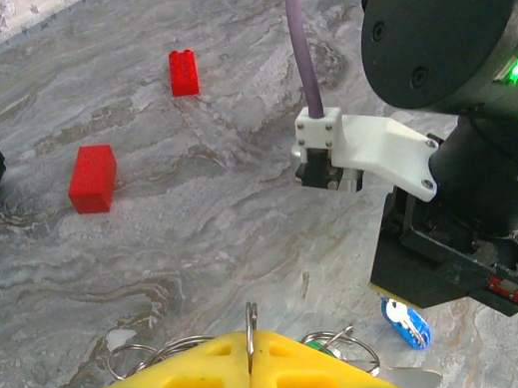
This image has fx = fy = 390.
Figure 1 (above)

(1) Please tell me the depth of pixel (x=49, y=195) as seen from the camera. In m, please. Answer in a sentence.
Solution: Pixel (x=49, y=195) has a depth from the camera of 0.365 m.
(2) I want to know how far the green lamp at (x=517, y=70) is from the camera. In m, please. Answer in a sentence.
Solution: The green lamp at (x=517, y=70) is at a depth of 0.109 m.
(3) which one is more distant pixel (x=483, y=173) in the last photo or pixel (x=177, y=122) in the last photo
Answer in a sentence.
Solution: Seen from the camera, of pixel (x=483, y=173) in the last photo and pixel (x=177, y=122) in the last photo the further one is pixel (x=177, y=122) in the last photo.
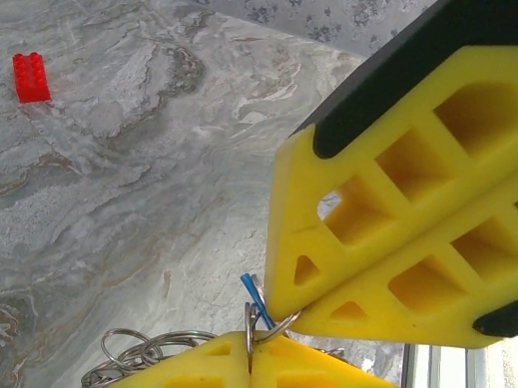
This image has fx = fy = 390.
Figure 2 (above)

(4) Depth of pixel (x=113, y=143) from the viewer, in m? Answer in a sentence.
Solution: In this image, the depth of pixel (x=113, y=143) is roughly 0.404 m.
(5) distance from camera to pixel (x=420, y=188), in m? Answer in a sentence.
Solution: The depth of pixel (x=420, y=188) is 0.066 m.
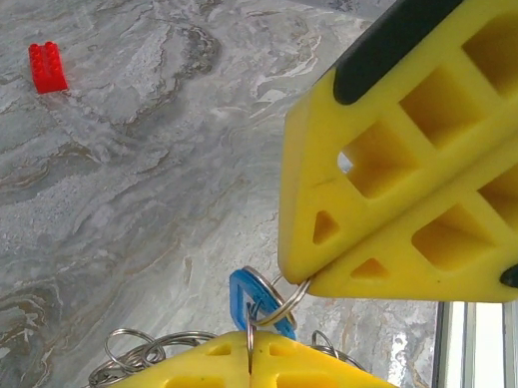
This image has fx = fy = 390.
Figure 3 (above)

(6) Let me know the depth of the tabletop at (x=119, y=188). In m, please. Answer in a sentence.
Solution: Looking through the camera, the tabletop at (x=119, y=188) is about 0.354 m away.
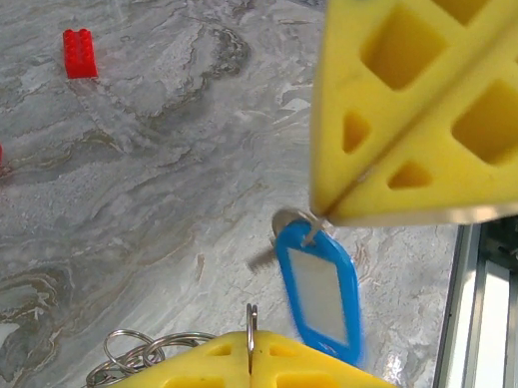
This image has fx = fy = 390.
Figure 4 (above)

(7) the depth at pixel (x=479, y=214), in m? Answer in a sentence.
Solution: The range from the camera to pixel (x=479, y=214) is 0.065 m.
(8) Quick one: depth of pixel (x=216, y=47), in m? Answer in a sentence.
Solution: Pixel (x=216, y=47) is at a depth of 0.509 m.
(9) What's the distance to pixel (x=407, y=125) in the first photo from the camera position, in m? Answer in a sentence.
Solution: Judging by eye, pixel (x=407, y=125) in the first photo is 0.437 m from the camera.
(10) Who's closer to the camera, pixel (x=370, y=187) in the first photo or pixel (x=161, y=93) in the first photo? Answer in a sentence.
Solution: Looking at pixel (x=370, y=187) in the first photo and pixel (x=161, y=93) in the first photo, what sits nearer the lens is pixel (x=370, y=187) in the first photo.
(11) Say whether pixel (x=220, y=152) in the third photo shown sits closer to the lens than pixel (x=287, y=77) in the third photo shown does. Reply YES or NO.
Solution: YES.
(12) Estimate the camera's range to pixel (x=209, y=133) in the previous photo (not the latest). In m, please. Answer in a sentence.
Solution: The distance between the lens and pixel (x=209, y=133) in the previous photo (not the latest) is 0.409 m.
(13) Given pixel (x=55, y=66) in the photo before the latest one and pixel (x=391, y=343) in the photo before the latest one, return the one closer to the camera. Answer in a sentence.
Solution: Measured from the camera, the closer of pixel (x=55, y=66) in the photo before the latest one and pixel (x=391, y=343) in the photo before the latest one is pixel (x=391, y=343) in the photo before the latest one.
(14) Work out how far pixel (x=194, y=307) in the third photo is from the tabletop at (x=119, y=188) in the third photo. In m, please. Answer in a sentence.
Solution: Taking depth into account, pixel (x=194, y=307) in the third photo and the tabletop at (x=119, y=188) in the third photo are 0.136 m apart.
